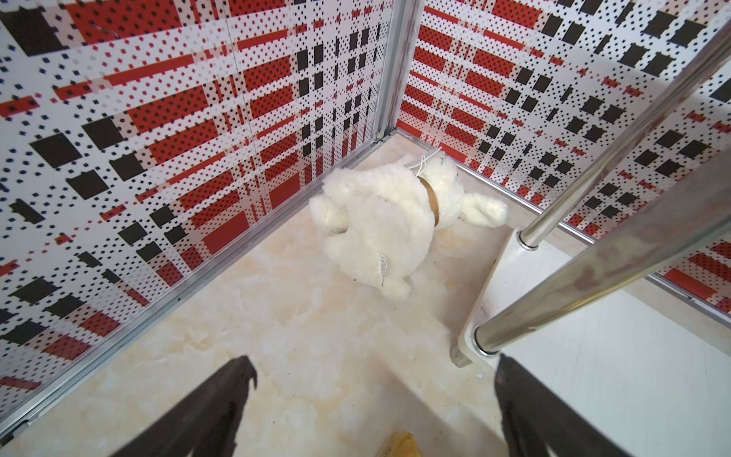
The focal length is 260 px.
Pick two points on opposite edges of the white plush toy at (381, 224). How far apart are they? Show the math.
Physical size ≈ 21.1 cm
Endpoints: (333, 261), (456, 168)
Apparent size = √((456 - 333)² + (261 - 168)²) = 154 px
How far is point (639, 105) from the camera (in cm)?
37.0
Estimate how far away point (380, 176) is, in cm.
30.9
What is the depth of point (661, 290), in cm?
42.6
